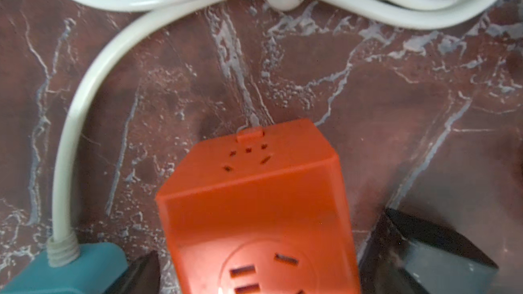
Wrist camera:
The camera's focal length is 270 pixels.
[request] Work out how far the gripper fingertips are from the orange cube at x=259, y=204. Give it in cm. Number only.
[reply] 2.8
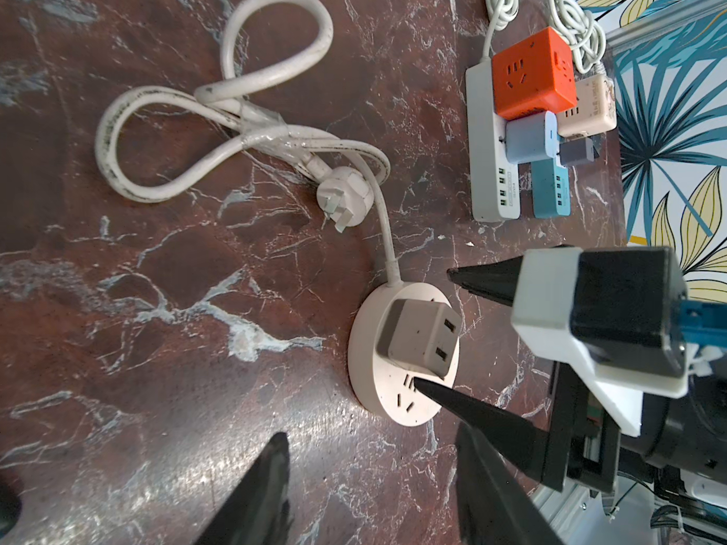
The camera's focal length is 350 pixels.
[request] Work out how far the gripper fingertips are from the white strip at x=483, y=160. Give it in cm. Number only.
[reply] 32.9
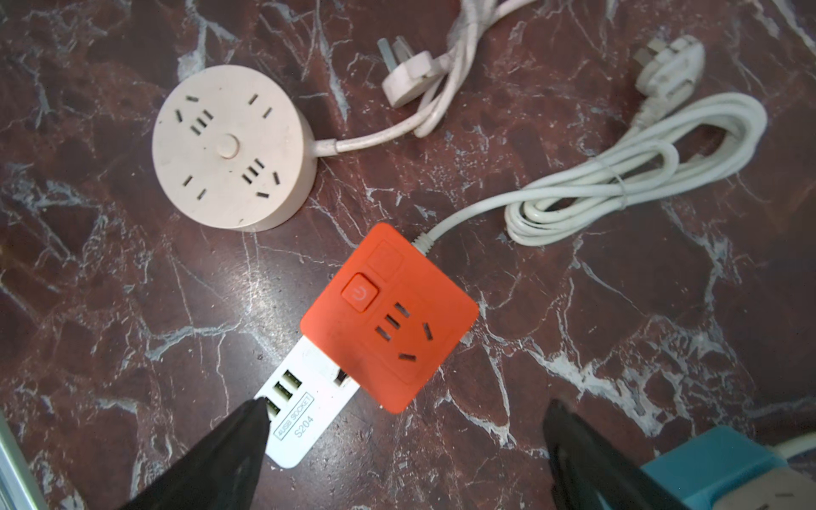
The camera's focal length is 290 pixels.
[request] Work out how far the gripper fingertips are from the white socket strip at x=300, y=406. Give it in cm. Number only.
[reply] 12.4
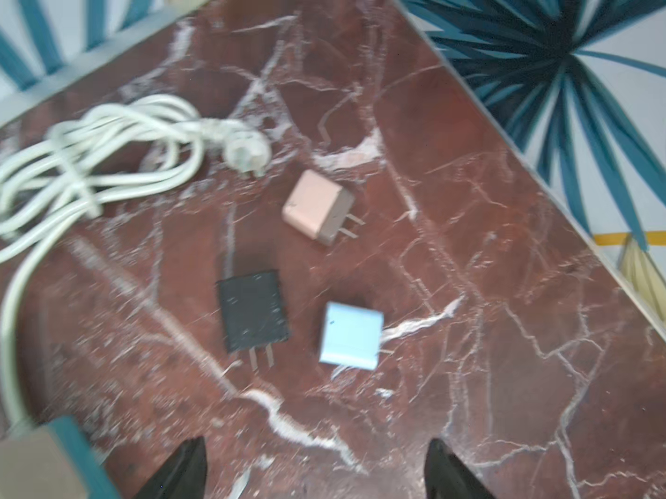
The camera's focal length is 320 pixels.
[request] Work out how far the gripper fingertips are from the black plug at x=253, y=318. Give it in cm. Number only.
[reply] 14.5
